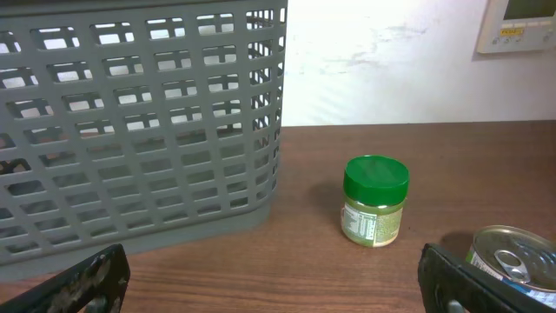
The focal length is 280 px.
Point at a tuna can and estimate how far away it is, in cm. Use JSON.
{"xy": [512, 253], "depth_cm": 26.0}
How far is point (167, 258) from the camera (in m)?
0.32
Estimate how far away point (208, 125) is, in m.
0.25
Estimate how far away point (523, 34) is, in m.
0.51
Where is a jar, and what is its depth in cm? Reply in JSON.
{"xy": [375, 174], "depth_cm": 29.5}
